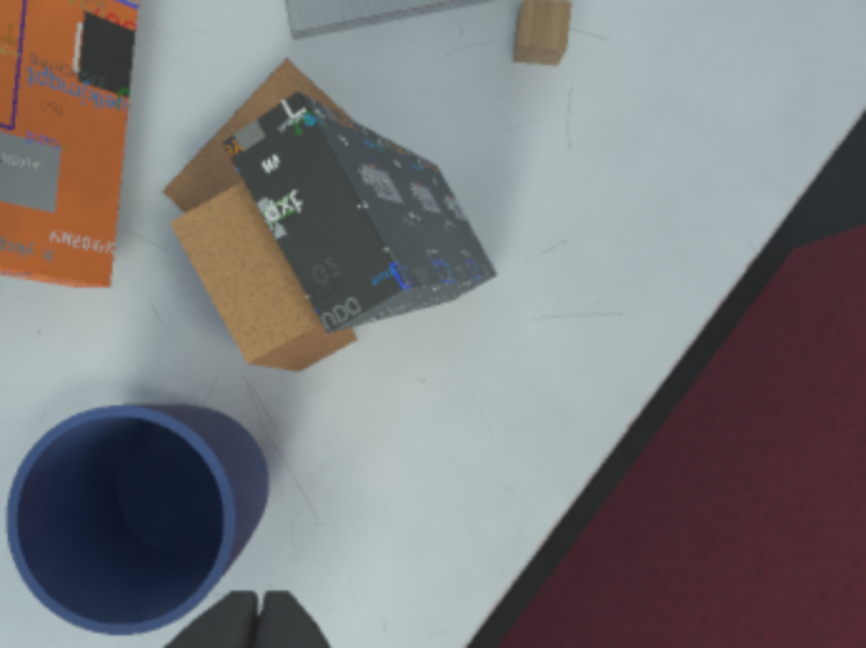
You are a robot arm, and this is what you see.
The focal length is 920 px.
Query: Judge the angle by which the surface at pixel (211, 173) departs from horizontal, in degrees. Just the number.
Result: 0
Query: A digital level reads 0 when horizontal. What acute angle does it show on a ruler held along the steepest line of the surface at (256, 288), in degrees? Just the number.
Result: 0
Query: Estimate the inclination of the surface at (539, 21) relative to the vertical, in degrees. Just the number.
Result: 90
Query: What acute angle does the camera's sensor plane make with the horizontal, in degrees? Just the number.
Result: 5
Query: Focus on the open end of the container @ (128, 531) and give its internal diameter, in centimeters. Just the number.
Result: 7.5
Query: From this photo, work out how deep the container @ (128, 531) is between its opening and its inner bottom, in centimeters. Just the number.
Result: 11.5
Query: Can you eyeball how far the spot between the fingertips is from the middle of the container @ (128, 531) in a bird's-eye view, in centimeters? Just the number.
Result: 7.7
